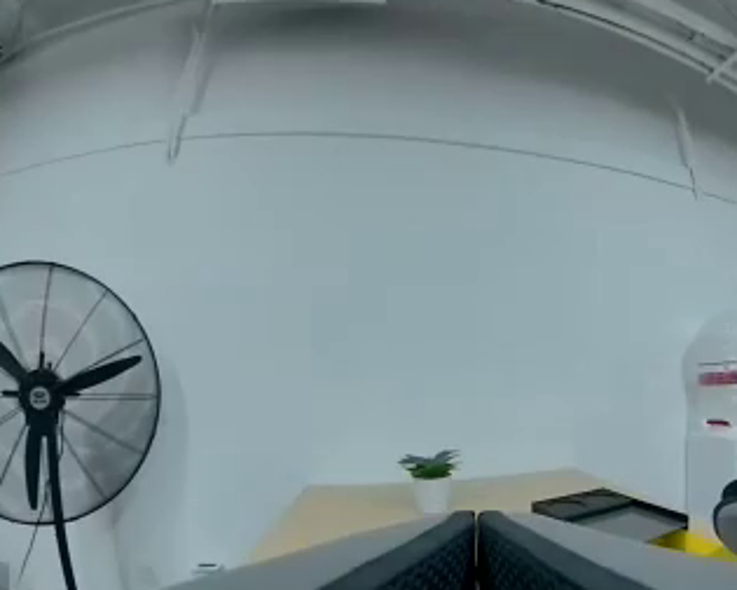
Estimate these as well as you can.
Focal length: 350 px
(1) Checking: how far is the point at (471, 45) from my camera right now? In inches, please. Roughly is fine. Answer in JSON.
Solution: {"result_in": 64}
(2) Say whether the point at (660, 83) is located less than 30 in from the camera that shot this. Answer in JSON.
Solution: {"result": false}
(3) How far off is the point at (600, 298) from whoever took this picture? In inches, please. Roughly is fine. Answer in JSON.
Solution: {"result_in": 48}
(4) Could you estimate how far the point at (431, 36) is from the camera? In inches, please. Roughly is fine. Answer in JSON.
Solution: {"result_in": 65}
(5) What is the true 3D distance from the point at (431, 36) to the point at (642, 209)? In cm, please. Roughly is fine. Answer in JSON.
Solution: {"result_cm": 137}
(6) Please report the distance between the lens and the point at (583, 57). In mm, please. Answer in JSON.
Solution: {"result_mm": 1615}
